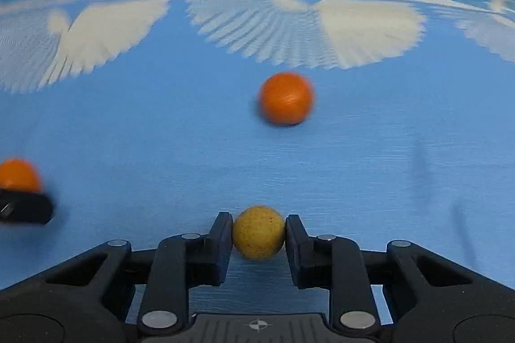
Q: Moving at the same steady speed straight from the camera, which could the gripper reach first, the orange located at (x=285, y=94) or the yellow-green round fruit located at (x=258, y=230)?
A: the yellow-green round fruit
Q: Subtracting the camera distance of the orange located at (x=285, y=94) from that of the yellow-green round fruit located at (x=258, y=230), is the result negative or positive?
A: negative
